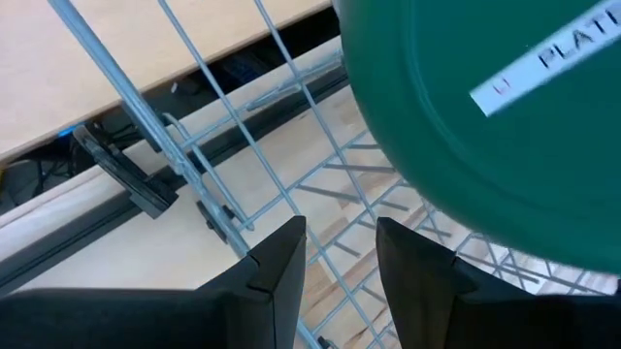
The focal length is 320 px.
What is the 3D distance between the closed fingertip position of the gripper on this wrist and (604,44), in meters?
0.120

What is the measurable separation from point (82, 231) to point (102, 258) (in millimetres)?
30

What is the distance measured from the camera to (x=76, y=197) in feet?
0.740

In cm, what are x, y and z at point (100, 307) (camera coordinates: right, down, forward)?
(-2.3, 1.4, 3.4)

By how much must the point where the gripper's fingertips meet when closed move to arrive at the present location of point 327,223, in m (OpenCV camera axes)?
(0.005, 0.030, 0.225)

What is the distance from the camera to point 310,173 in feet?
1.038

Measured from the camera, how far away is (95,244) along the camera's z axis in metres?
0.237

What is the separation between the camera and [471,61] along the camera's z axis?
0.132 metres

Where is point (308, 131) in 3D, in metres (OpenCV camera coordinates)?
(-0.006, -0.046, 0.313)

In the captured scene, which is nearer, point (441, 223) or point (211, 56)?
point (211, 56)

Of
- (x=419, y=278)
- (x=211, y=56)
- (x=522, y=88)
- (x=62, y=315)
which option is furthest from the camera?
(x=211, y=56)

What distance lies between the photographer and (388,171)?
36.1 centimetres

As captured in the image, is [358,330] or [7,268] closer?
[7,268]

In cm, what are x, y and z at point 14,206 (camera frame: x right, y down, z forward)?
(-20.8, 2.0, 21.6)

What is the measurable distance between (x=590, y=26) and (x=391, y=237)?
112 millimetres

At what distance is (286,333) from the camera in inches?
2.79

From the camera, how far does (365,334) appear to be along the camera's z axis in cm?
37.5

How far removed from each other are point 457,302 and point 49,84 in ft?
0.922

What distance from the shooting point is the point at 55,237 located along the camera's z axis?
21.7cm

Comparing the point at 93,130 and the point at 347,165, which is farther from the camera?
the point at 347,165

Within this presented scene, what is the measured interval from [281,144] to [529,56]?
211 mm

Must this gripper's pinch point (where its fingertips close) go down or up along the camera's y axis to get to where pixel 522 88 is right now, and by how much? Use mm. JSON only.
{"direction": "up", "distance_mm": 57}

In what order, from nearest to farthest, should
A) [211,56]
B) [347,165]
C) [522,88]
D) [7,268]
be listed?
[522,88], [7,268], [211,56], [347,165]

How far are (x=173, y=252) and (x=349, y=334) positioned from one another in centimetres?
22.3

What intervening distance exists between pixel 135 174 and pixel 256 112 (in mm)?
108

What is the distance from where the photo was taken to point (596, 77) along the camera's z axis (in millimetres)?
121

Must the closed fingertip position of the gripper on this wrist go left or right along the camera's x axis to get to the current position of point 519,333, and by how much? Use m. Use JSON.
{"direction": "right", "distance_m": 0.019}
